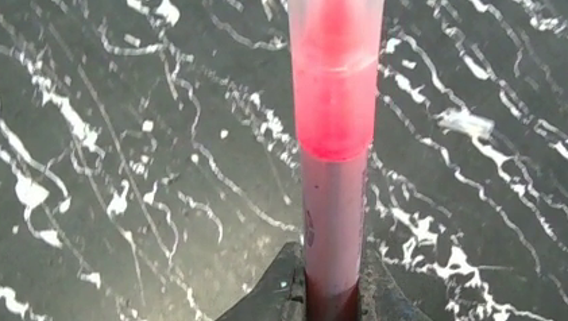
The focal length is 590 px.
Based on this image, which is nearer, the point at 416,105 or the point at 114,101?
the point at 114,101

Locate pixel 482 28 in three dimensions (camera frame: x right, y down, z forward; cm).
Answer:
(17.5, -11.6, 50.5)

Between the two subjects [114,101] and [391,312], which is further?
[114,101]

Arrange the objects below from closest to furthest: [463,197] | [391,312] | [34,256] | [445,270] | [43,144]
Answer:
[391,312] < [34,256] < [43,144] < [445,270] < [463,197]

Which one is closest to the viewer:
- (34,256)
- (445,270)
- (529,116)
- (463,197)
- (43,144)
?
(34,256)

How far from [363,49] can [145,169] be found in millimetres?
310

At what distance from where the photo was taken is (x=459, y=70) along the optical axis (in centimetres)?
47.7

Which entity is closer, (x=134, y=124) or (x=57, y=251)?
(x=57, y=251)

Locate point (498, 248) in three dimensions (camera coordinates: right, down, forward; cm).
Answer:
(15.9, 6.5, 41.6)

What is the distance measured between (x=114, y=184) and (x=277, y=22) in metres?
0.17

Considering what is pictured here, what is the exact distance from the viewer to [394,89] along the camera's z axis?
17.79 inches

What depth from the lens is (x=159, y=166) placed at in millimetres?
377

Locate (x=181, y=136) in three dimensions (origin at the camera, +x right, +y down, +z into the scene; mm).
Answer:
(-65, -15, 389)

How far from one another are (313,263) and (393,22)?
400mm

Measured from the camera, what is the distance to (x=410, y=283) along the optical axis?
1.271ft

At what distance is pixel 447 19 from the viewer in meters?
0.50

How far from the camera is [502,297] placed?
40.1cm

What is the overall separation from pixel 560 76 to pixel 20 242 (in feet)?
1.47

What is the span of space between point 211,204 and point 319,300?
264 mm

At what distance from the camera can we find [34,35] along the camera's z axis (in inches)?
15.45

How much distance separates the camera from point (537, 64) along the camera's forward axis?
1.660 feet

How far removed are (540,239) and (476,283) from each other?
0.237ft

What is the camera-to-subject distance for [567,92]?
0.50 metres
